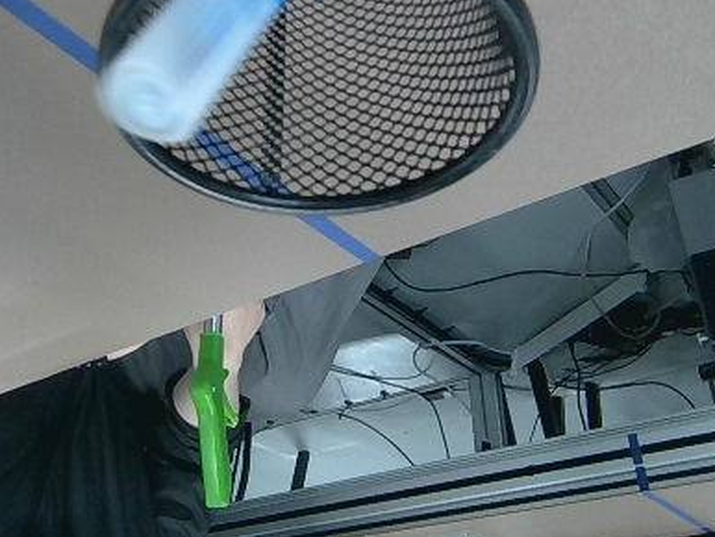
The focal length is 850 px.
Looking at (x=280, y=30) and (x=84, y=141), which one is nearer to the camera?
(x=280, y=30)

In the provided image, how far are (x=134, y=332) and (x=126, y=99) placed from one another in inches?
14.84

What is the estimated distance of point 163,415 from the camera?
1.116m

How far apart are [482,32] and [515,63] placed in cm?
2.7

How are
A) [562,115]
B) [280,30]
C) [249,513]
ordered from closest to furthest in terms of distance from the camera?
[280,30] < [562,115] < [249,513]

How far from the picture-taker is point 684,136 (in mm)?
354

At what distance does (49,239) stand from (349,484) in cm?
77.4

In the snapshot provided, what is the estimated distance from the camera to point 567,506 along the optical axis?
0.956 m

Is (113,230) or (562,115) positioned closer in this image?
(562,115)

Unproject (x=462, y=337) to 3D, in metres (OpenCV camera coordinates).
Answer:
(0.265, 0.176, 2.221)

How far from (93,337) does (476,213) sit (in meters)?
0.253

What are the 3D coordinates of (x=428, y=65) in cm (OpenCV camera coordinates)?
(1.8, -5.1, 21.5)

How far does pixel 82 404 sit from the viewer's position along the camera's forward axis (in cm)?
106.8

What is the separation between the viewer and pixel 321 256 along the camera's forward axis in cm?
43.4

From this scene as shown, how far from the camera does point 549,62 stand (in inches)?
12.32

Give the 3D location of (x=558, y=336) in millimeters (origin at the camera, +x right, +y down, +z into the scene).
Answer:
(488, 163, 2138)

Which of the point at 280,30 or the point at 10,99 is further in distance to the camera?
the point at 10,99

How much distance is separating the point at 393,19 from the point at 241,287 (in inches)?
10.19

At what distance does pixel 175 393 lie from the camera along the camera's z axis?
104.3 cm

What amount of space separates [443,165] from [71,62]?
0.168 m

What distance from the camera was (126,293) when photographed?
465 mm

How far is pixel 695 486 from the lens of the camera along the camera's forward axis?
89.2 cm

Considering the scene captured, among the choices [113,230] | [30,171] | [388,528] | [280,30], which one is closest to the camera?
[280,30]
